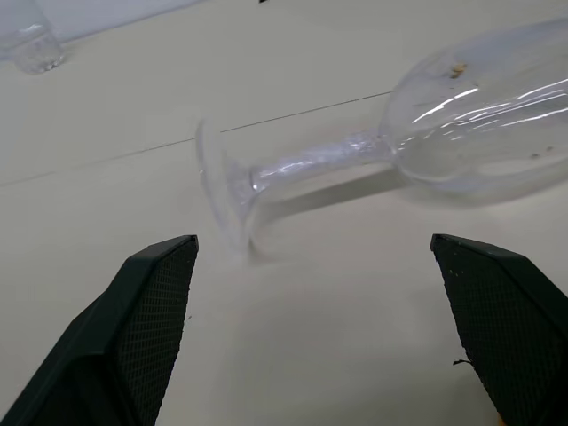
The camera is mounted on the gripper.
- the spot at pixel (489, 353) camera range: 7 cm
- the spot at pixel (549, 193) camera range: 16 cm
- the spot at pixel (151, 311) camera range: 7 cm
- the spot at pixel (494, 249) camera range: 8 cm
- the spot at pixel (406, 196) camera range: 17 cm
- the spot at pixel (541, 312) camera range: 6 cm
